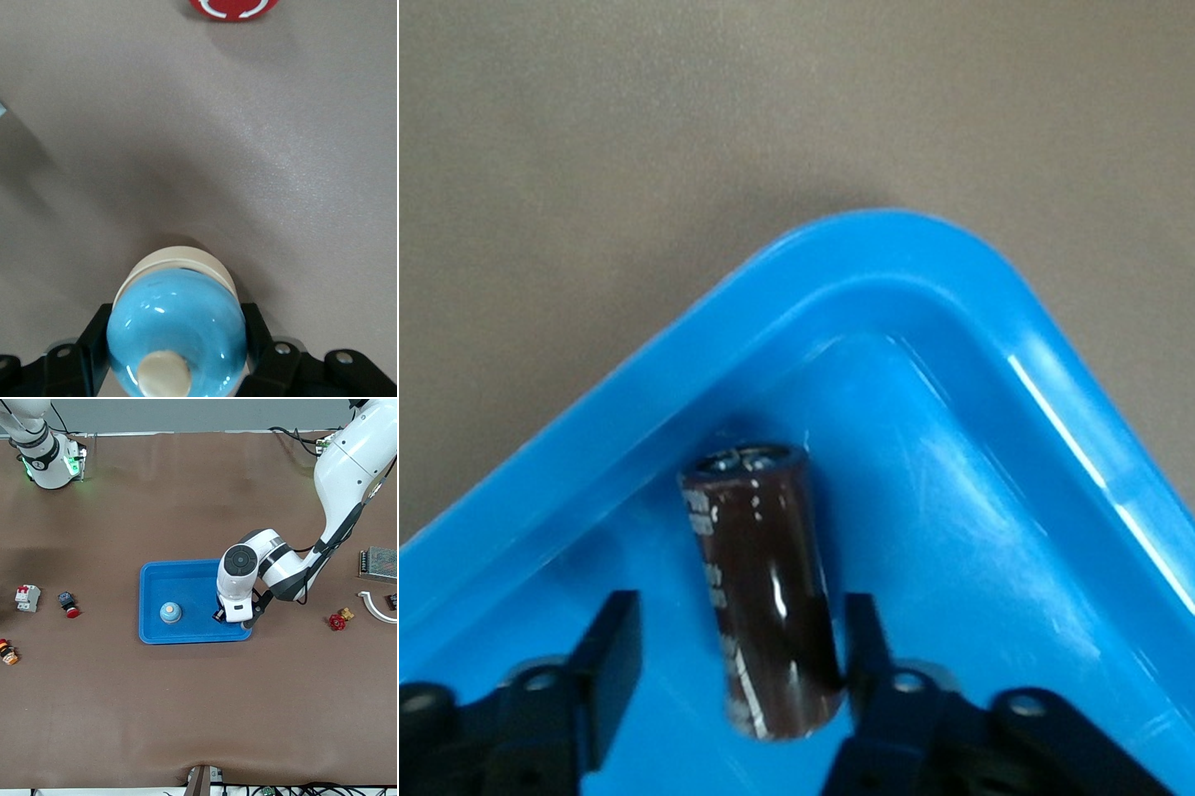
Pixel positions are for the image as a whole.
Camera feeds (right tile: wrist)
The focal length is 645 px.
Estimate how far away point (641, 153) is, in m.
0.149
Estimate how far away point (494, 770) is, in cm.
8.5
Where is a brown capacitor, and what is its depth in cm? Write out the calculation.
Location: (762, 581)
Endpoints: (739, 447), (788, 739)
Span in the image = √((788 − 739)² + (739 − 447)²) = 296 px
Physical span ≈ 6.4 cm
Depth = focal length × physical span / span in the image = 645 × 6.4 / 296 = 13.9 cm
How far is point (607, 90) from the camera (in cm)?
14.7
